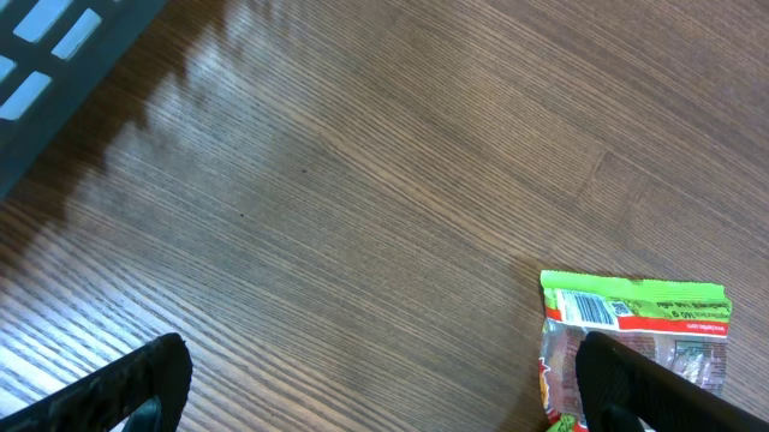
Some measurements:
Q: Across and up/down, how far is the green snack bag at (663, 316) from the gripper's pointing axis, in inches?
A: You'd move 7.5 in right and 4.1 in down.
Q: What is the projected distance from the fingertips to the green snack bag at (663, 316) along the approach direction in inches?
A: 5.4 in from the fingertips.
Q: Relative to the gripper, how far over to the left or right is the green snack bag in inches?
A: 7.5 in right.
